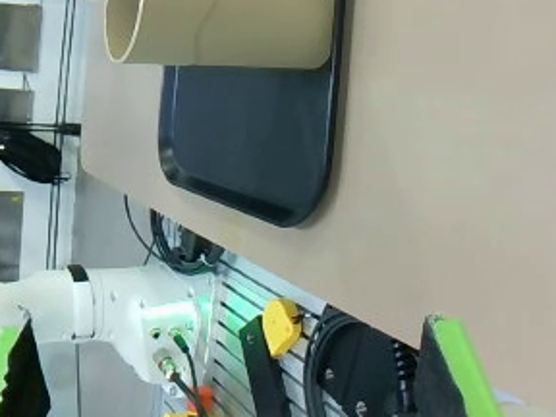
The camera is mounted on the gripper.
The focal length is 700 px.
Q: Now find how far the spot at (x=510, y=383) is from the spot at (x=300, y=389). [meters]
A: around 0.479 m
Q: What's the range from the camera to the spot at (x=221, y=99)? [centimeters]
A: around 67.8 cm
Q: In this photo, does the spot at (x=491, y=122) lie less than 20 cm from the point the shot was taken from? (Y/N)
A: N
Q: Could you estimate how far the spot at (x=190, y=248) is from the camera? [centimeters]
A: around 103.3 cm
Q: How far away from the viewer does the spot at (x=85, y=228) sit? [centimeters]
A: around 425.2 cm
